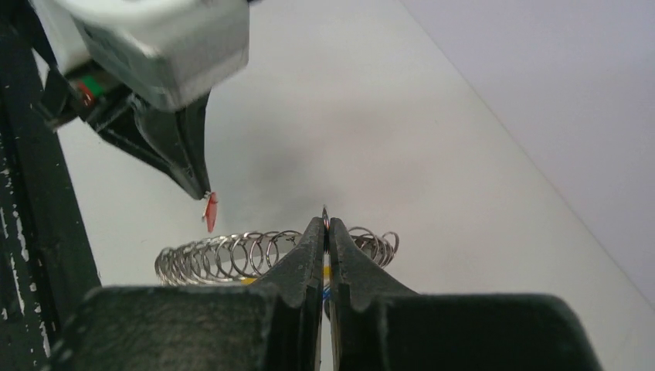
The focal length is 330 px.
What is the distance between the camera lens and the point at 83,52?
123mm

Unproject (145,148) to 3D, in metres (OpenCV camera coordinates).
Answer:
(-0.118, -0.024, 0.211)

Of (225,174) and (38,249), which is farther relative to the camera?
(225,174)

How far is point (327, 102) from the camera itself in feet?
1.65

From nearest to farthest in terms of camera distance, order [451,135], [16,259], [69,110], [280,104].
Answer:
[69,110], [16,259], [280,104], [451,135]

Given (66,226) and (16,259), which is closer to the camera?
(16,259)

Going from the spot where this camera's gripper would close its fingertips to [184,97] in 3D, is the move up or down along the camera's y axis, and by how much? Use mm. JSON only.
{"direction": "up", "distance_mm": 46}

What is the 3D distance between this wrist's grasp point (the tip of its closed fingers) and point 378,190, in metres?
0.31

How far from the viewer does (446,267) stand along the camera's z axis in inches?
16.88

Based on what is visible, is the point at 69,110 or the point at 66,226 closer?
the point at 69,110

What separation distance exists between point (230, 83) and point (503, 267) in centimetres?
45.8

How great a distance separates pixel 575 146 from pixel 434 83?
0.27 m

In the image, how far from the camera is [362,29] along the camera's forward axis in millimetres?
649

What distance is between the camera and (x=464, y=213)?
1.616ft

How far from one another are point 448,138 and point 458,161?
4.7 cm

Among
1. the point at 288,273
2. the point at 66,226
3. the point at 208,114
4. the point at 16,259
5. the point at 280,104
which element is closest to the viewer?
the point at 288,273

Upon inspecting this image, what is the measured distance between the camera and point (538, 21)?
1.865 ft

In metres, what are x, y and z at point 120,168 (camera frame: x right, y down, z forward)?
(-0.213, -0.017, 0.334)

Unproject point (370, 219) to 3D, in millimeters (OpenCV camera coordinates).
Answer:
(50, 42, 421)

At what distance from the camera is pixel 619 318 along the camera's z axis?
50.4 centimetres

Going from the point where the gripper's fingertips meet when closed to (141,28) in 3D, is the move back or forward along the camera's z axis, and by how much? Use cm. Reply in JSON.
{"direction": "back", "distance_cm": 5.9}

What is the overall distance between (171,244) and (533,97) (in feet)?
2.10

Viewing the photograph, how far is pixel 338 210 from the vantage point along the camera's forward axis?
0.41 m

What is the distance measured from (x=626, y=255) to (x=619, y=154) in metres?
0.17

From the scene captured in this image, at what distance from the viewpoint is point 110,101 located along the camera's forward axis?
5.47 inches

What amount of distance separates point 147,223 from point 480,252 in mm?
418

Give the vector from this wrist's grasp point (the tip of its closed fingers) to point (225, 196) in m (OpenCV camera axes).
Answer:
(-0.113, -0.005, 0.212)
